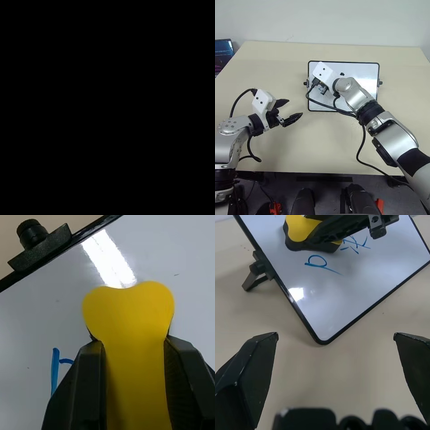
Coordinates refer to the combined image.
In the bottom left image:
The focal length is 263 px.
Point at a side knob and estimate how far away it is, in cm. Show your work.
Location: (35, 230)
Edges: (20, 239), (41, 225)
Size in pixels = sqrt((41 - 20)**2 + (239 - 225)**2) = 25 px
Physical size ~ 1.1 cm
Distance = focal length * physical size / size in pixels = 263 * 1.1 / 25 = 11.6 cm
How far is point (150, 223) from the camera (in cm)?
11.7
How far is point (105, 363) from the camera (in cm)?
9.1
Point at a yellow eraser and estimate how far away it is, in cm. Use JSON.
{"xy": [130, 363], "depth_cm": 9.6}
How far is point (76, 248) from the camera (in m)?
0.119
